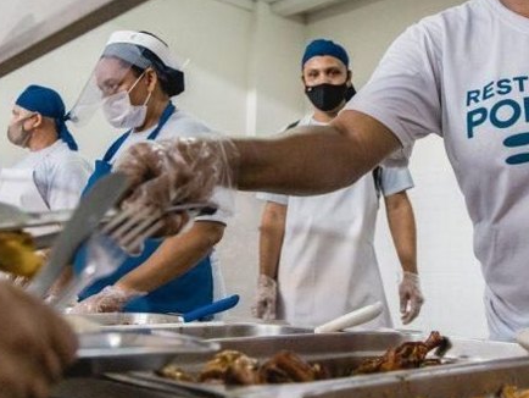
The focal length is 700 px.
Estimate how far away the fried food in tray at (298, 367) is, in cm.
72.0
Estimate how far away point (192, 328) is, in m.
1.20
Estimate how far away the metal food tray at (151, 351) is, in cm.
56.2
